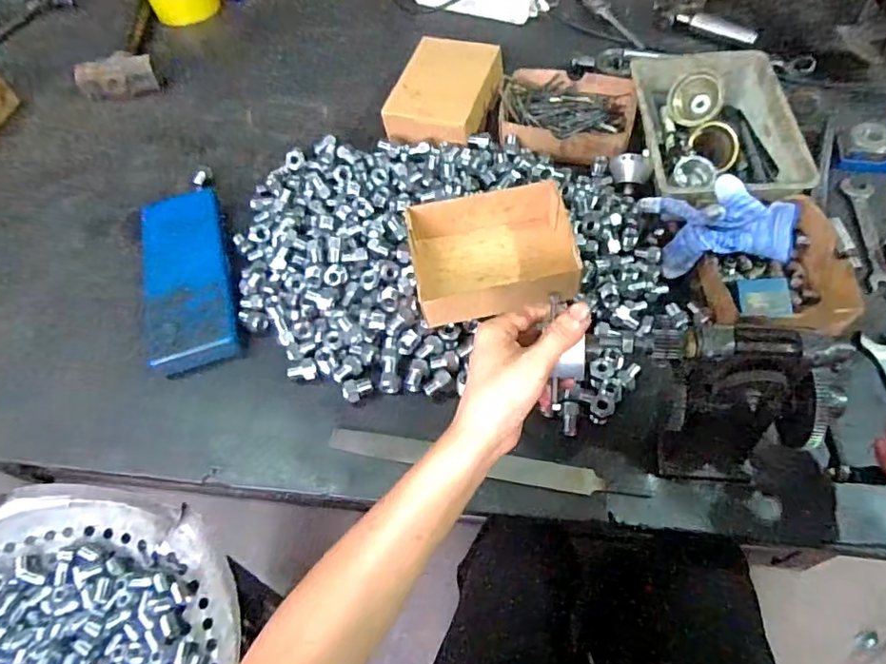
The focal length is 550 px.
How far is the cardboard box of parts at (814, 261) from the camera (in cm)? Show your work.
Edges: (711, 315), (835, 230)
True size: about 16.2 cm
Size in the image = sqrt((835 - 711)^2 + (315 - 230)^2) = 150 px
Distance = focal length * true size / size in the image = 550 * 16.2 / 150 = 59.4 cm
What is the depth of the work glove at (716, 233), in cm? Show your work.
Edges: (636, 205), (792, 255)
True size: about 17.5 cm
Size in the image = sqrt((792 - 636)^2 + (255 - 205)^2) = 164 px
Distance = focal length * true size / size in the image = 550 * 17.5 / 164 = 58.7 cm
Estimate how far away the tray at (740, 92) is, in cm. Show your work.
Edges: (631, 62), (816, 185)
True size: about 27.7 cm
Size in the image = sqrt((816 - 631)^2 + (185 - 62)^2) = 222 px
Distance = focal length * true size / size in the image = 550 * 27.7 / 222 = 68.6 cm
